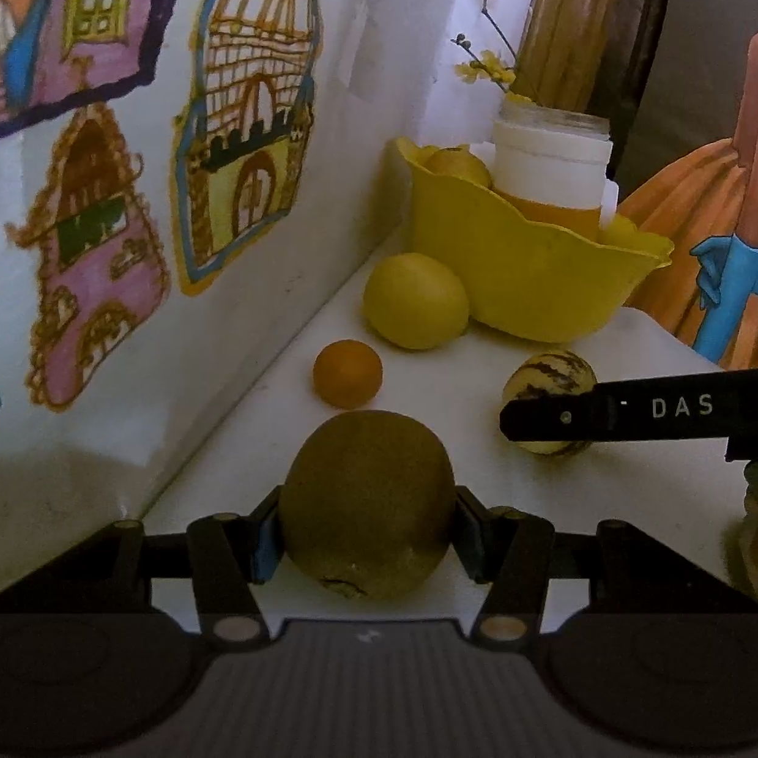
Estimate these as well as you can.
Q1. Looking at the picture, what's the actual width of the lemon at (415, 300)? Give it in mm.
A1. 63 mm

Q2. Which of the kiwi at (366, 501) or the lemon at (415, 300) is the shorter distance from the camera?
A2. the kiwi

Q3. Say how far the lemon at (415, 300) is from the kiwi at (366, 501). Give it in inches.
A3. 5.9 in

